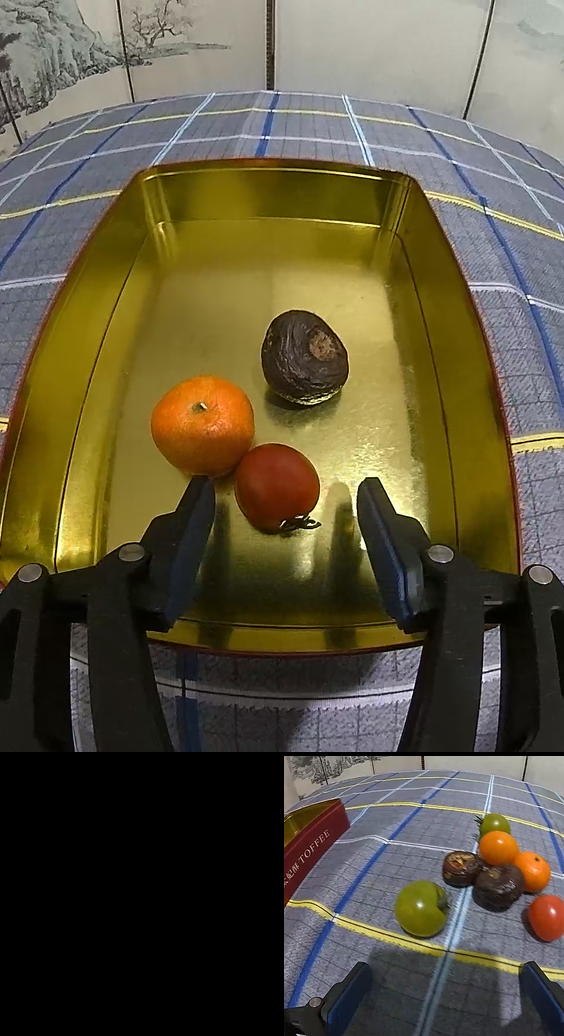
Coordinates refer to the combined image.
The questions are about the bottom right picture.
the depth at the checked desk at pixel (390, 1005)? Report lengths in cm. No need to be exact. 10
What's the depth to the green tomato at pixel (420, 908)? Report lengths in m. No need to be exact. 0.11
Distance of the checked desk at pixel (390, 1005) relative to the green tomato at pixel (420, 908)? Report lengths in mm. 66
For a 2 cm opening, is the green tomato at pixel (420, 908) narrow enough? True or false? False.
